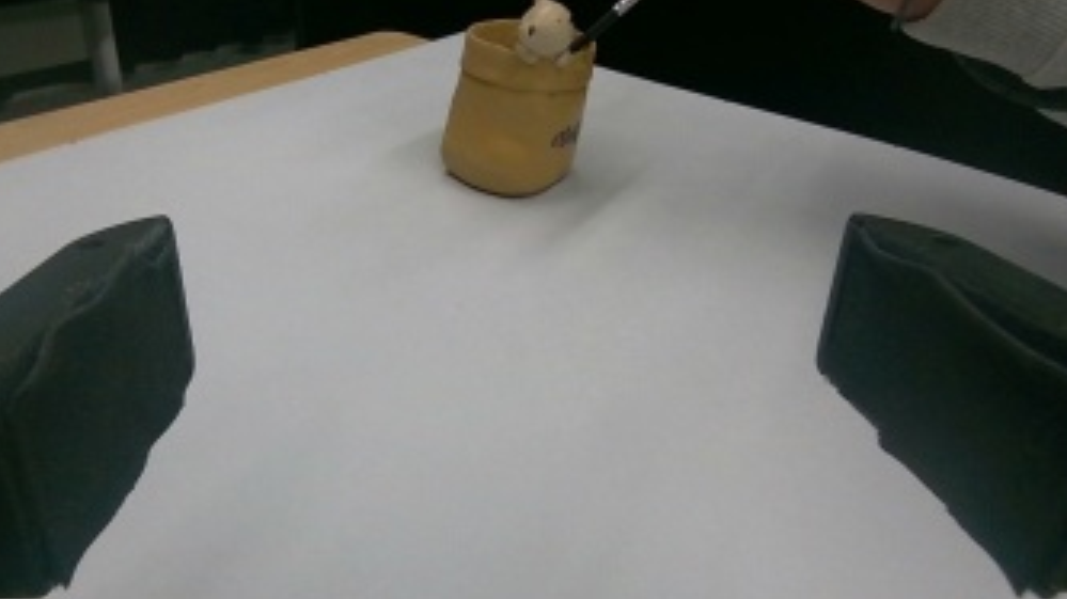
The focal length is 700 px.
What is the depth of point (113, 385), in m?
0.075
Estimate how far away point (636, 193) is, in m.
0.406
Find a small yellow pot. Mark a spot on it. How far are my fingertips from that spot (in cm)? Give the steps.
Where the fingertips would meet: pixel (518, 312), depth ~ 11.2 cm
Small yellow pot: pixel (514, 123), depth ~ 36.2 cm
Forward = object depth - fingertip depth = 36.2 - 11.2 = 25.0 cm
Right of the fingertips ~ 2.2 cm
Down from the fingertips ~ -8.3 cm
Distance = sqrt(forward**2 + right**2 + down**2) = sqrt(25.0**2 + 2.2**2 + (-8.3)**2) = 26.4 cm
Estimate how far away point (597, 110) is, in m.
0.525
